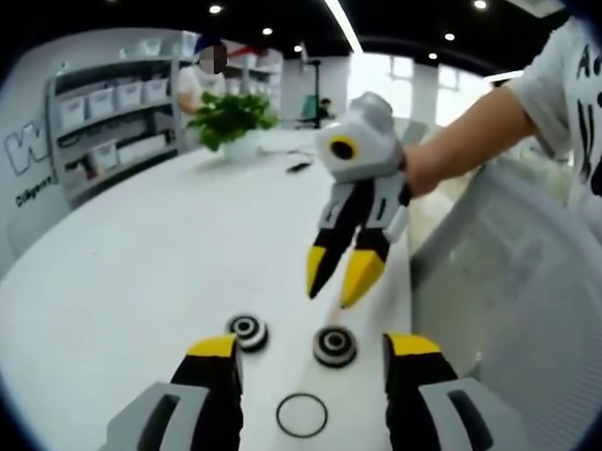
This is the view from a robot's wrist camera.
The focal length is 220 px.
depth to the spot at pixel <172, 372>	0.16 meters.
the spot at pixel <285, 315>-the spot at pixel <395, 282> closer to camera	The spot at pixel <285, 315>.
the spot at pixel <329, 293> distance to camera	0.26 meters.
distance from camera to the spot at pixel <389, 81>	3.62 meters.
depth to the spot at pixel <281, 200>	0.49 meters.
the spot at pixel <329, 293> / the spot at pixel <368, 270> distance	0.11 meters.
the spot at pixel <368, 270> depth value	0.16 meters.
Distance (the spot at pixel <281, 200>, the spot at pixel <395, 282>)	0.31 meters.
